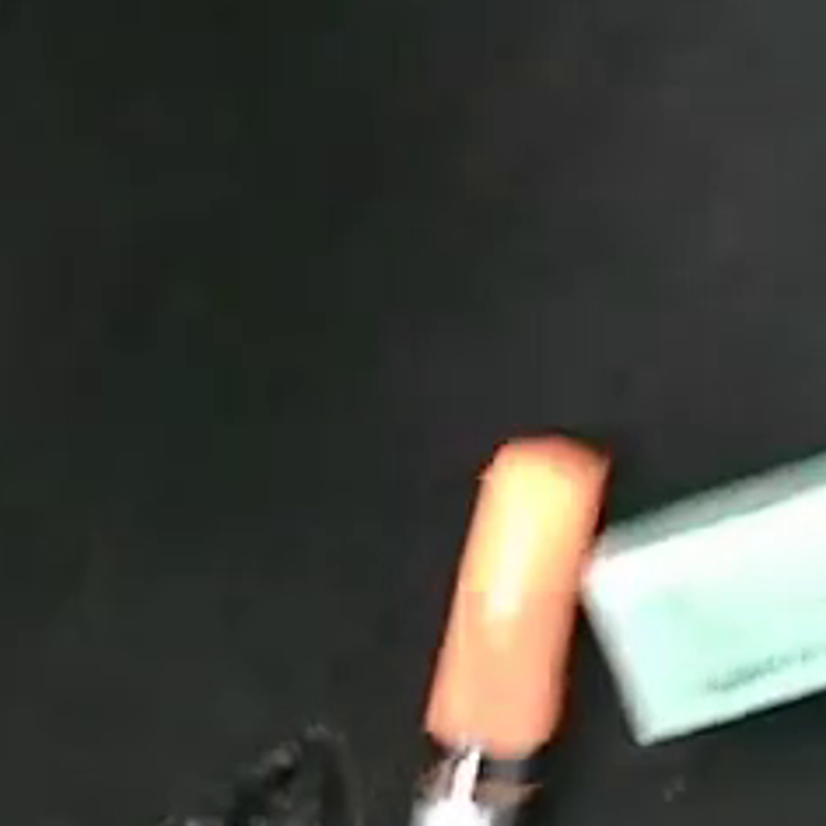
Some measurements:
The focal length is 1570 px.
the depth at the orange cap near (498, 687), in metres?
Around 0.137 m.
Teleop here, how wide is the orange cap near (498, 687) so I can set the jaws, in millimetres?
Around 10 mm.
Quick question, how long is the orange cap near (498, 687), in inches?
Around 1.1 in.
